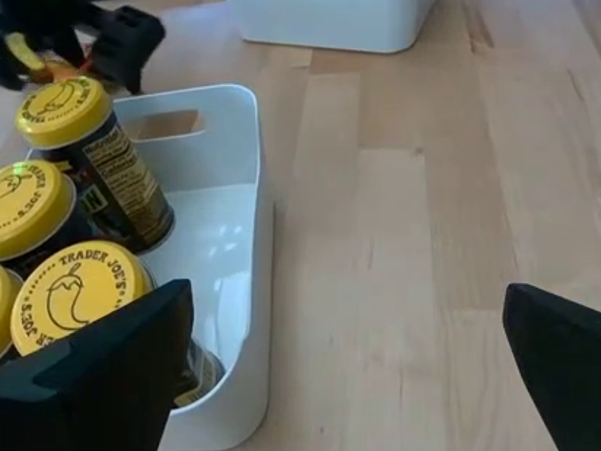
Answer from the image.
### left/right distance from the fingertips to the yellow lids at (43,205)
Left 11.6cm

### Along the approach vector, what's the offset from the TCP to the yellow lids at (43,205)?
~9.1cm

